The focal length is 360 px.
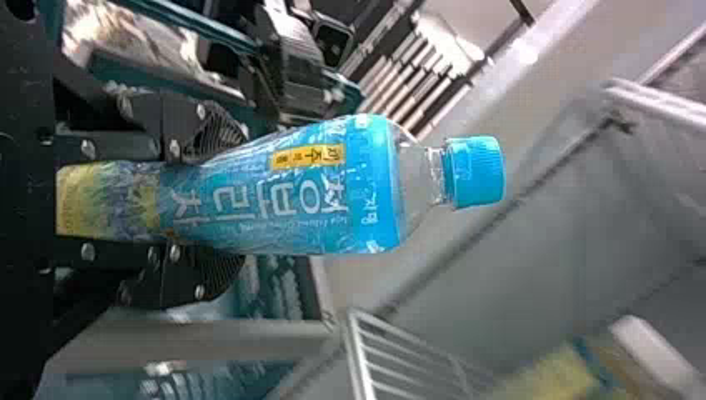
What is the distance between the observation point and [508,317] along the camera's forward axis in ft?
1.36

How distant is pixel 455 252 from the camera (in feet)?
1.12

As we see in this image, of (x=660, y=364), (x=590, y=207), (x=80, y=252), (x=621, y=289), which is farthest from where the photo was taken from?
(x=621, y=289)

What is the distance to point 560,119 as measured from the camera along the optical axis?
0.942ft

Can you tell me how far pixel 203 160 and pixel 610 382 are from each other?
0.832 feet

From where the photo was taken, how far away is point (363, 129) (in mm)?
125

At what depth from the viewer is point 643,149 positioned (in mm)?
298

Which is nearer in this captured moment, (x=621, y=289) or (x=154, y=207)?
(x=154, y=207)

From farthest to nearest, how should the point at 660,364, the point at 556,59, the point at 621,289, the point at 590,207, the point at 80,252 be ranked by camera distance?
the point at 621,289
the point at 590,207
the point at 556,59
the point at 660,364
the point at 80,252

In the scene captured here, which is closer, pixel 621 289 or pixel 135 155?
pixel 135 155

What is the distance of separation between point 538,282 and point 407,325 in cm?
15.2

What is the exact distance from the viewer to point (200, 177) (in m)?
0.15

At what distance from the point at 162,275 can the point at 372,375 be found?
0.22 metres

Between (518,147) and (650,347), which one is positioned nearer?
(650,347)

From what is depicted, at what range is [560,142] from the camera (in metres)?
0.30

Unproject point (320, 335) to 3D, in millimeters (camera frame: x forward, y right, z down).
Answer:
(247, -26, 94)

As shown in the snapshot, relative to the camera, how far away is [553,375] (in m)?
0.23

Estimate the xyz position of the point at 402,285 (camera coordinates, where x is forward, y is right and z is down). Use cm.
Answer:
(35.1, 4.2, 8.5)

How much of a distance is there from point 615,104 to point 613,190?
125 millimetres

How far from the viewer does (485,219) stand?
1.073ft

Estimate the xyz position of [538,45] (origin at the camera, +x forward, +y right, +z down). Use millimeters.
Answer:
(265, 133, -113)

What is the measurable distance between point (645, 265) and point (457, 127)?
316 millimetres

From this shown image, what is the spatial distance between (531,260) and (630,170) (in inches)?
4.82
